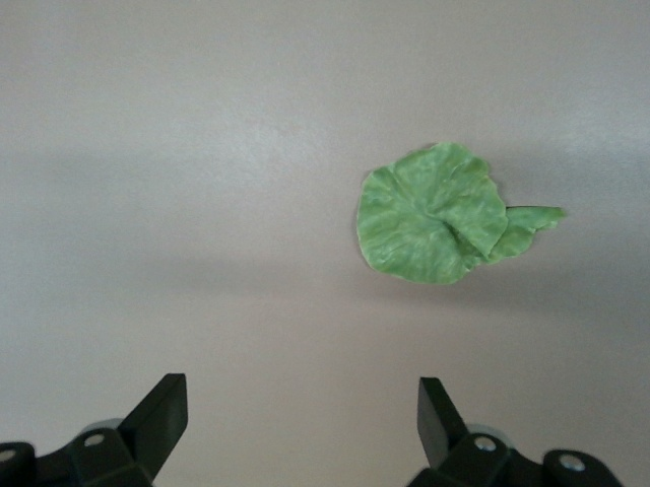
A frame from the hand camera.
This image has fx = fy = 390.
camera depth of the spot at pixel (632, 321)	304 millimetres
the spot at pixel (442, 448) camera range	118 millimetres
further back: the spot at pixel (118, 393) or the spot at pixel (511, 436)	the spot at pixel (118, 393)
